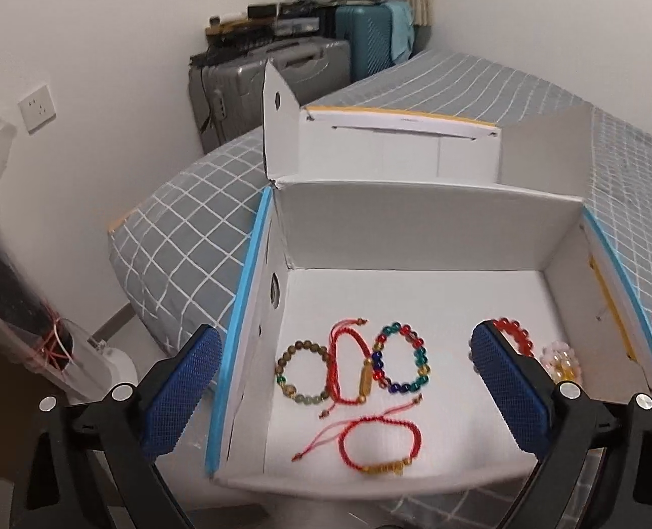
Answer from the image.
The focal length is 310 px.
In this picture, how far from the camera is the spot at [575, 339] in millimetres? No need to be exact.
255 mm

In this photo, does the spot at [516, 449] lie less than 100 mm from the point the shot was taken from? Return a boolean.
False

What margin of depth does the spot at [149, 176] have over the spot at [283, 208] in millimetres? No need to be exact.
495 mm

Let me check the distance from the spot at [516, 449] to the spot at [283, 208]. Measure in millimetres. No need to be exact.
313 mm

